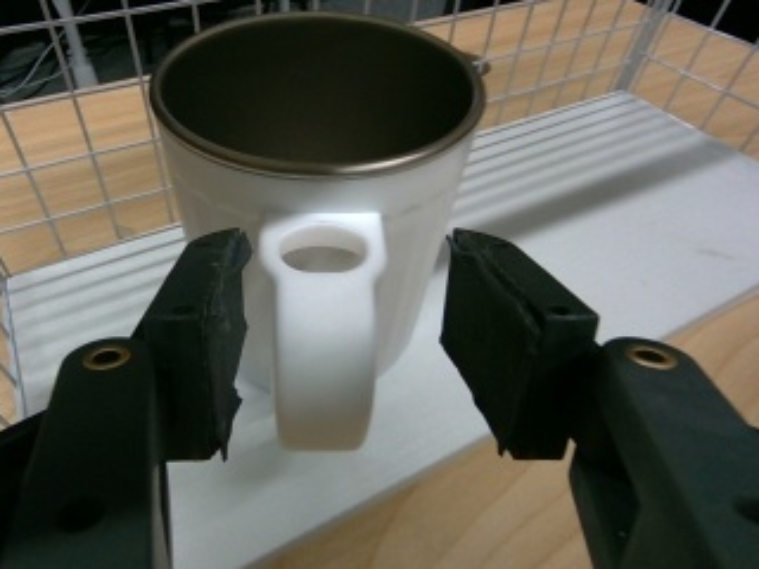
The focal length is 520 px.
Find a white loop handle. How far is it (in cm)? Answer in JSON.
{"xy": [323, 349], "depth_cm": 9.3}
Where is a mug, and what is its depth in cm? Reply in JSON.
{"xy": [319, 105], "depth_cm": 17.7}
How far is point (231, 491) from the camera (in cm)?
16.2
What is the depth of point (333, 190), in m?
0.11
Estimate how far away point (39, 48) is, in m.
1.56
